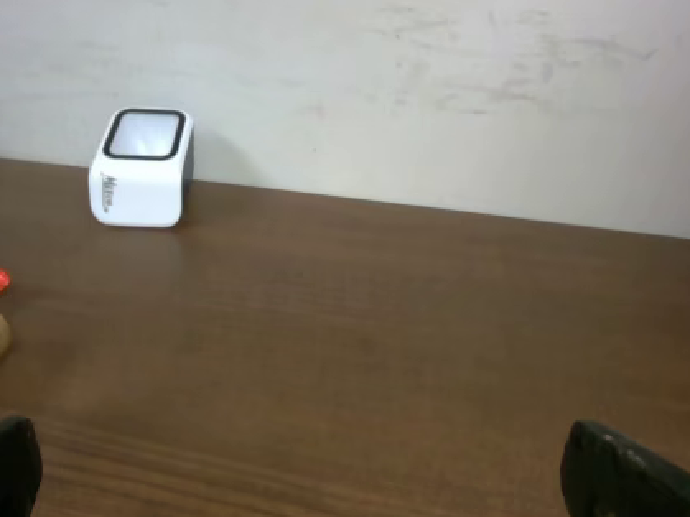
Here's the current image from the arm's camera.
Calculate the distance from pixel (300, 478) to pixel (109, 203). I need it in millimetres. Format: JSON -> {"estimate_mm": 346}
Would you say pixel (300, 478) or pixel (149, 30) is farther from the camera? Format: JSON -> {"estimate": "pixel (149, 30)"}
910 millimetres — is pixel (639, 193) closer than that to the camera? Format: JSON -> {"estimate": true}
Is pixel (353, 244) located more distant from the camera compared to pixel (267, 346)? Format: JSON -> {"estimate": true}
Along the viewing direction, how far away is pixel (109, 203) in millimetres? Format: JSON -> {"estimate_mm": 509}
